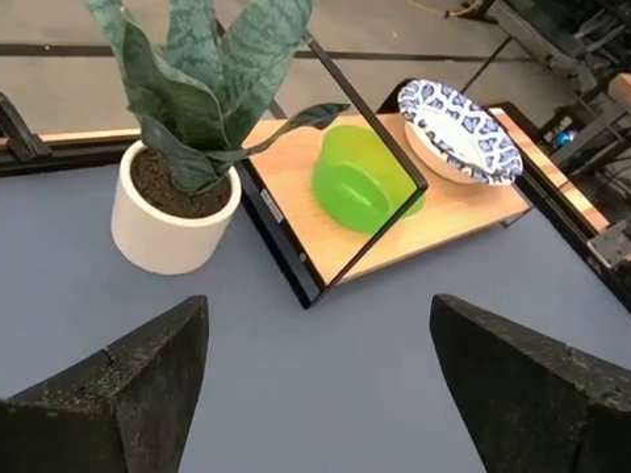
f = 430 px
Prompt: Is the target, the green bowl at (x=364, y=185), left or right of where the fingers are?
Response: For the green bowl at (x=364, y=185), it's right.

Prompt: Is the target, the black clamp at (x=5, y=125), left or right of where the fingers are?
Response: For the black clamp at (x=5, y=125), it's left.

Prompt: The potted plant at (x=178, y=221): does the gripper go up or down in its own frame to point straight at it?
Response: It's down.

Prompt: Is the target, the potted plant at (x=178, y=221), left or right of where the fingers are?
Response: For the potted plant at (x=178, y=221), it's left.

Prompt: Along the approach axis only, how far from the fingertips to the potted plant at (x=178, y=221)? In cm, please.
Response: 20.4cm in the pointing direction.

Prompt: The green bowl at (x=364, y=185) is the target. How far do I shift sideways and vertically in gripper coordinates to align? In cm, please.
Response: It's 6.2cm right and 2.8cm down.

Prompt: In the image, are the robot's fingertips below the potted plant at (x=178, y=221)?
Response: Yes.

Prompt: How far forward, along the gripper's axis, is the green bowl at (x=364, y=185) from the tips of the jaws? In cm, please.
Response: Looks like 28.0cm.

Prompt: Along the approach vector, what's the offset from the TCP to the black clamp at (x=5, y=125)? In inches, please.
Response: Approximately 10.6in.

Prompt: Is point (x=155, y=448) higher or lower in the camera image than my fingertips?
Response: In the camera image, point (x=155, y=448) appears lower than the fingertips.

